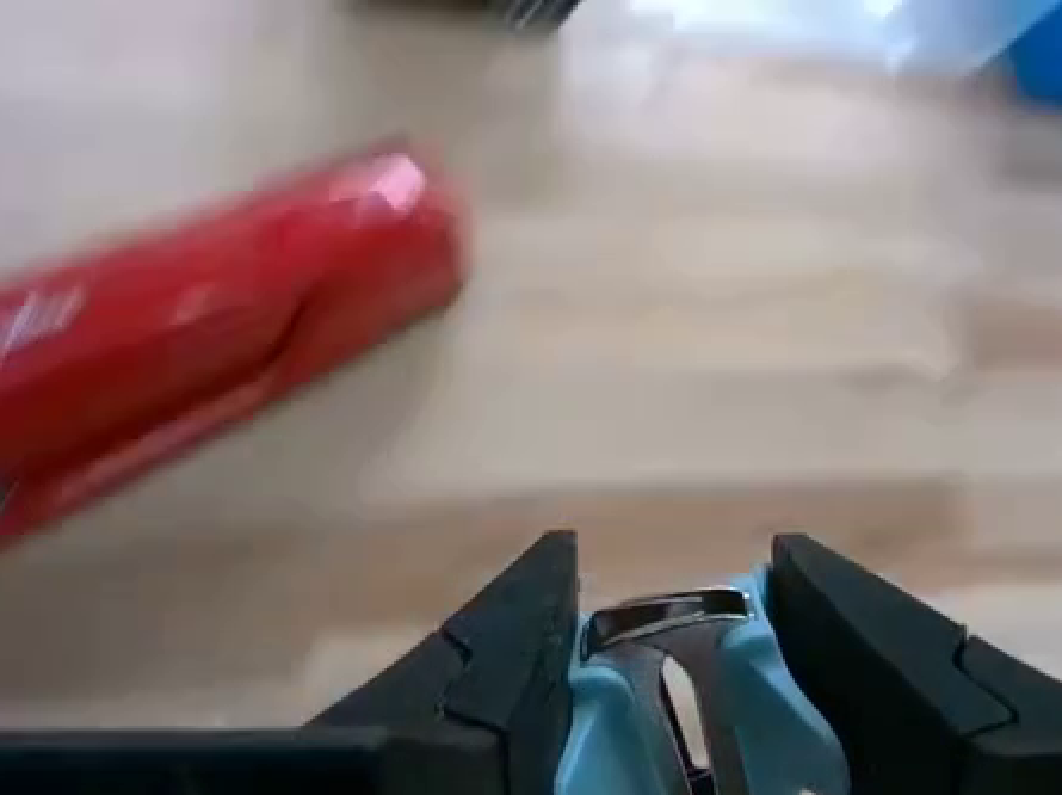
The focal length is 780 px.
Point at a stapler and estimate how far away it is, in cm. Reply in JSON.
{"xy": [118, 359], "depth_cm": 18.1}
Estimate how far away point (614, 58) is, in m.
0.317
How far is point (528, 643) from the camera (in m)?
0.070
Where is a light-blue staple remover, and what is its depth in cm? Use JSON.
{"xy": [674, 715], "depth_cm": 8.9}
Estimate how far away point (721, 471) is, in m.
0.274
